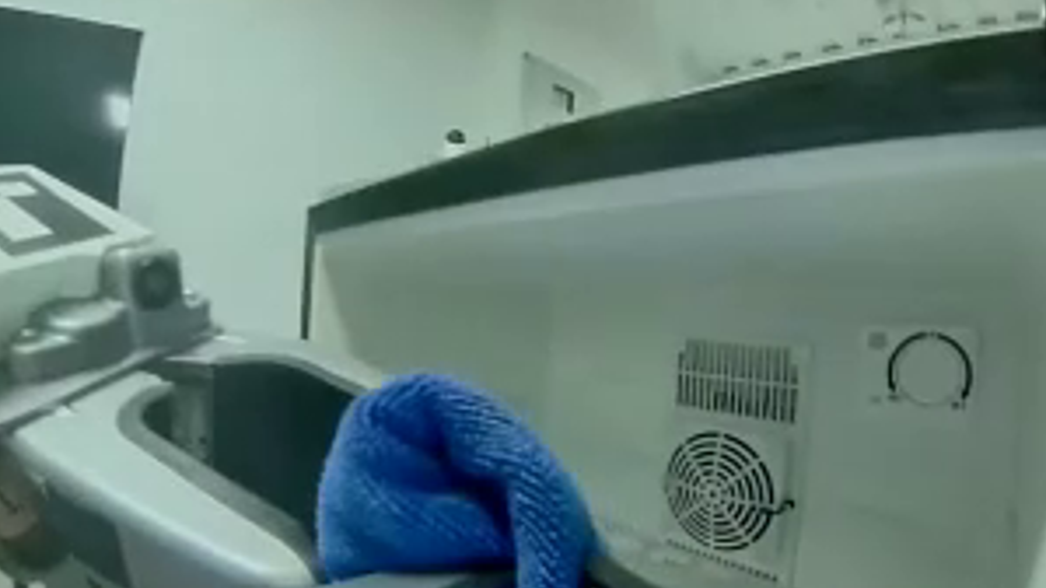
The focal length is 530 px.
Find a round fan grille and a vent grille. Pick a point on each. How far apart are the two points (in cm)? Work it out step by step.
Round fan grille: at (725, 502), depth ≈ 32.7 cm
Vent grille: at (746, 383), depth ≈ 33.7 cm
Offset in the image plane ≈ 8.0 cm
Depth offset = 33.7 - 32.7 = 1.0 cm
Distance = √(offset in the image plane² + depth offset²) = √(8.0² + 1.0²) = 8.1 cm
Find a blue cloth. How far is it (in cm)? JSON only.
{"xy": [435, 481], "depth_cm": 9.5}
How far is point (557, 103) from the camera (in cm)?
220.5
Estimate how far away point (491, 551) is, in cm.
9.1
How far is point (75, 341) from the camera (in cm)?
11.7
